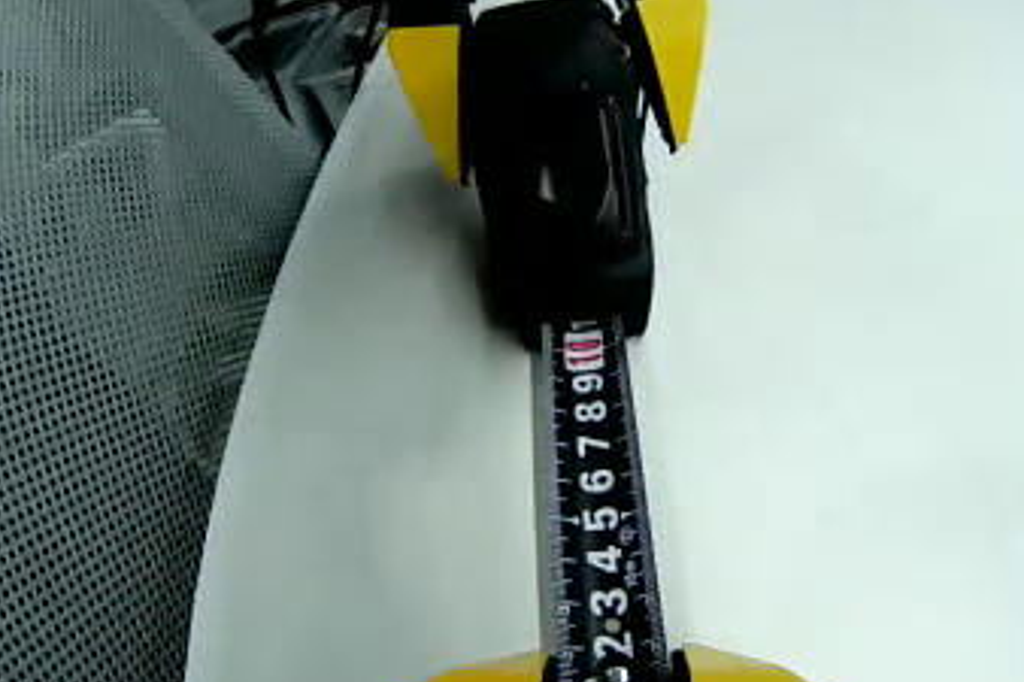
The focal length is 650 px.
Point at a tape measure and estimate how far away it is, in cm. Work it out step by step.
Location: (595, 531)
Edges: (543, 541), (648, 530)
Size in the image = sqrt((648 - 543)^2 + (541 - 530)^2) = 106 px
Real size: about 2.4 cm
Depth = focal length * real size / size in the image = 650 * 2.4 / 106 = 14.7 cm
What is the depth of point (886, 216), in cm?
21.3
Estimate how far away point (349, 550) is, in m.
0.15
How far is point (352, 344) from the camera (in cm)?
20.1
